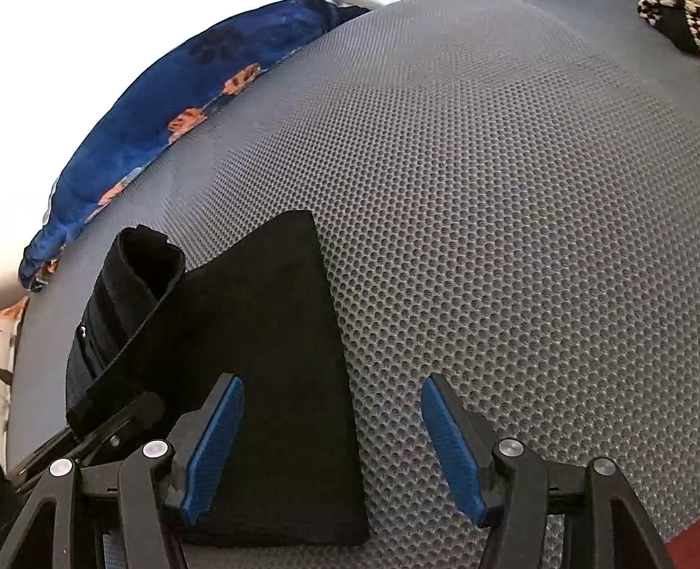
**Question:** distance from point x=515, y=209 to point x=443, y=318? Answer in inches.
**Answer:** 2.8 inches

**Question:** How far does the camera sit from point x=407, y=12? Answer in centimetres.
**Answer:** 32.4 centimetres

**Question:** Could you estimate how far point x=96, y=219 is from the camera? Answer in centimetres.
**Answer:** 49.8 centimetres

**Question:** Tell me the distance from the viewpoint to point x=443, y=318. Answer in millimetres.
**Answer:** 167 millimetres

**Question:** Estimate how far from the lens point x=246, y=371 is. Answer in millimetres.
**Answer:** 188 millimetres

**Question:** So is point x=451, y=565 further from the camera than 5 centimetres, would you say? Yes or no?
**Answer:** Yes

